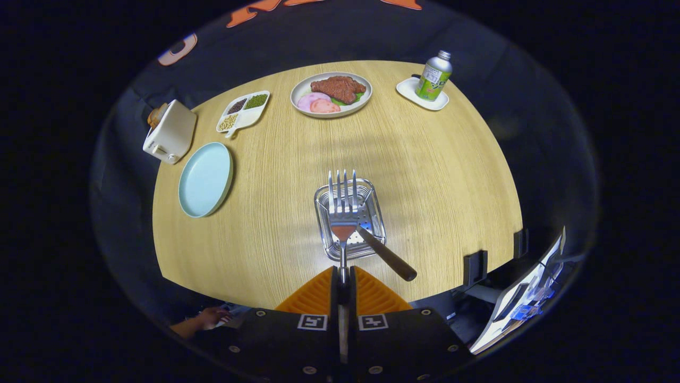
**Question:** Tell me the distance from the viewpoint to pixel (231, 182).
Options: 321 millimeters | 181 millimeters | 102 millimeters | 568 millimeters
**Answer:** 321 millimeters

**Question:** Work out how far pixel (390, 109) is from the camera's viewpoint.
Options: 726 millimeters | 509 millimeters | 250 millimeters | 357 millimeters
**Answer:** 357 millimeters

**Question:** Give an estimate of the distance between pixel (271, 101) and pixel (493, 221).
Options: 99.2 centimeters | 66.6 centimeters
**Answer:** 66.6 centimeters

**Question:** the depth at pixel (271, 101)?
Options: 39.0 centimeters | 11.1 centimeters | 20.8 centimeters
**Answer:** 39.0 centimeters

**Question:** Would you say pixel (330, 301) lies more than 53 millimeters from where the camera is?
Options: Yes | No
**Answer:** Yes

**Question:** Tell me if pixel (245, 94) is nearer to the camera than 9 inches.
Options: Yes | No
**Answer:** No

